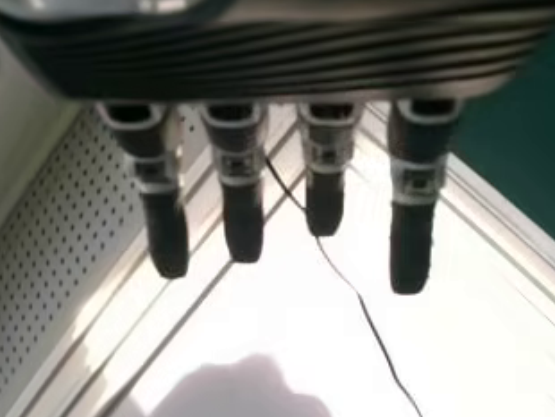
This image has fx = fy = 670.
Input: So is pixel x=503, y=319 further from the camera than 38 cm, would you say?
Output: Yes
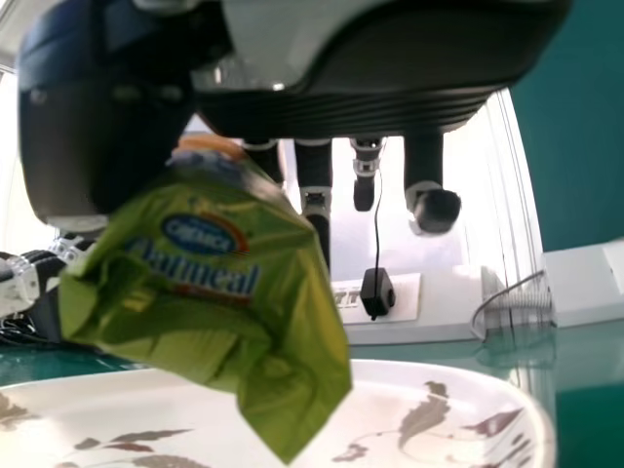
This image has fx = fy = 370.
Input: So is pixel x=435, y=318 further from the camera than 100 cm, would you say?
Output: No
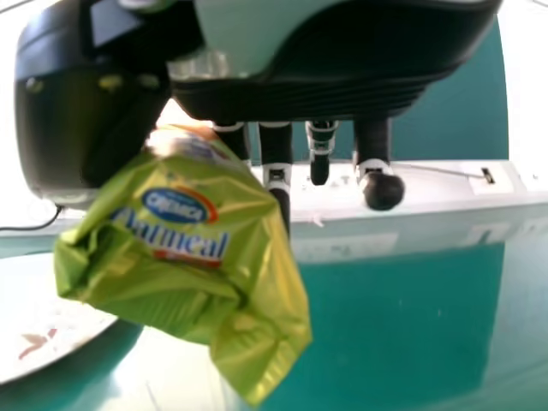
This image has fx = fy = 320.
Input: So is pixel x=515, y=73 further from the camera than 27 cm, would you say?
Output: Yes
